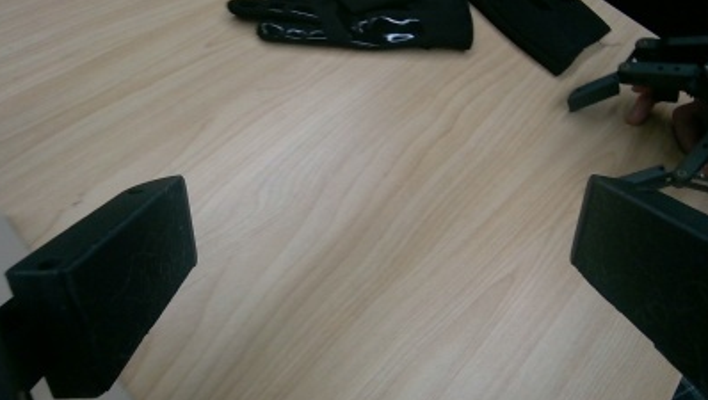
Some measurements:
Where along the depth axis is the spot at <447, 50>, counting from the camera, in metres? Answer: About 0.354 metres.
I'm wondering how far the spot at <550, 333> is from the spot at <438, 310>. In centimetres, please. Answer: About 7.7 centimetres.
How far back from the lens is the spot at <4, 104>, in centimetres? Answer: About 27.4 centimetres.
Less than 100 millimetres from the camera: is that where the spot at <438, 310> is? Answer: No.
